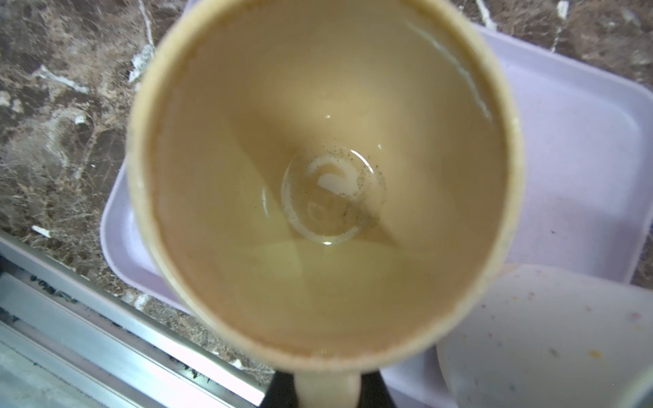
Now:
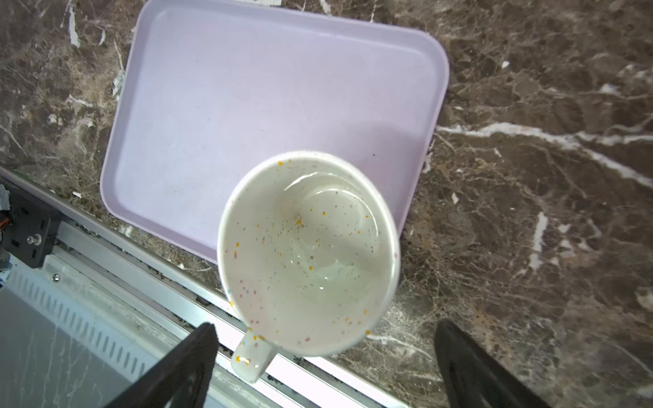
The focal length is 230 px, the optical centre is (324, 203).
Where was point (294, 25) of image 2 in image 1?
hidden
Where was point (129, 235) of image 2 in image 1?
[141, 307]
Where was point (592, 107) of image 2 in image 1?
out of view
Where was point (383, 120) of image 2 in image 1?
[568, 188]
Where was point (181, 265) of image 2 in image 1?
[235, 362]
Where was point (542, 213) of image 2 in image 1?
out of view
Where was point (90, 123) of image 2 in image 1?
[79, 119]
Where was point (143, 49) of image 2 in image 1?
hidden
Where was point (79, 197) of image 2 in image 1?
[45, 236]
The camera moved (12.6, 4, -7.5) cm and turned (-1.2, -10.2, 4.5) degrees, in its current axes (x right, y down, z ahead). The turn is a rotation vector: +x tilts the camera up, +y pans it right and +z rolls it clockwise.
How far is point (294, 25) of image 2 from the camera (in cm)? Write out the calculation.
In image 1: hidden, so can't triangulate
Estimated depth ≈ 20.6 cm
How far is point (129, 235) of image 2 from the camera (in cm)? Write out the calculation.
In image 1: (141, 307)
Lens distortion: small, but non-square pixels can throw off triangulation
Estimated depth ≈ 25.6 cm
